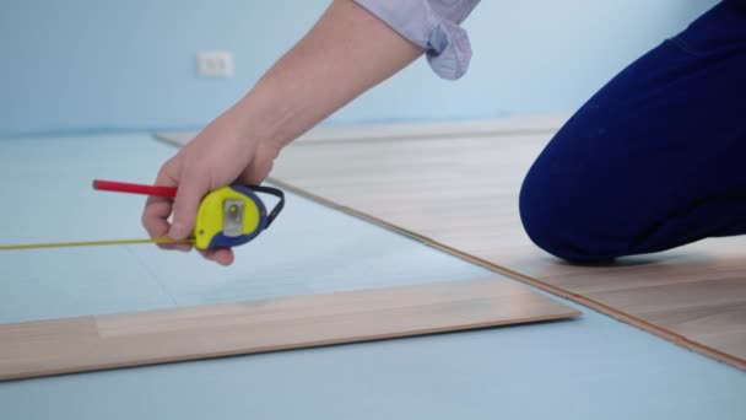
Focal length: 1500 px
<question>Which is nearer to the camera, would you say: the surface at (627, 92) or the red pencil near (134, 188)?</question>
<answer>the red pencil near (134, 188)</answer>
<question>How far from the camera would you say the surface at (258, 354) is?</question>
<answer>roughly 1.52 metres</answer>
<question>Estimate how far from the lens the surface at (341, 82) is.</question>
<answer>roughly 1.56 metres</answer>
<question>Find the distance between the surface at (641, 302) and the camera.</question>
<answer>roughly 1.67 metres</answer>
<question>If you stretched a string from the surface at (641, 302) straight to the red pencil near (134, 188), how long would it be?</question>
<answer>roughly 0.57 metres</answer>
